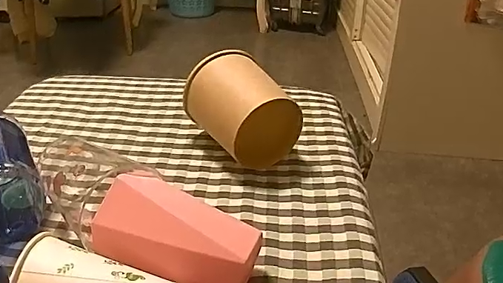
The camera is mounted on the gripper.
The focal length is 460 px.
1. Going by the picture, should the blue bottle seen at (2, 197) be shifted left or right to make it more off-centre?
left
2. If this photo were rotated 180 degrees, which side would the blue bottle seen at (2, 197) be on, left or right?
right
